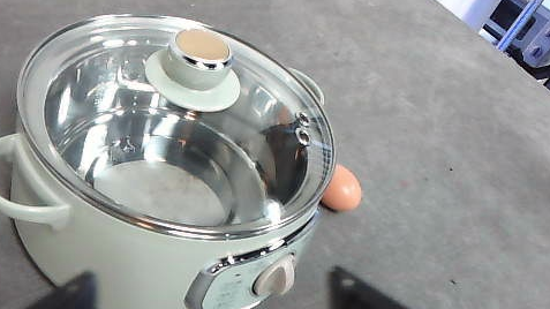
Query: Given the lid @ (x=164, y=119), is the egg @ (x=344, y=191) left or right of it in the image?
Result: right
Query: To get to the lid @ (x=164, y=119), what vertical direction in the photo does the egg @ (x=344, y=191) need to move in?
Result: up
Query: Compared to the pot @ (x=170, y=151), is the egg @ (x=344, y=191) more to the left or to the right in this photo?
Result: right
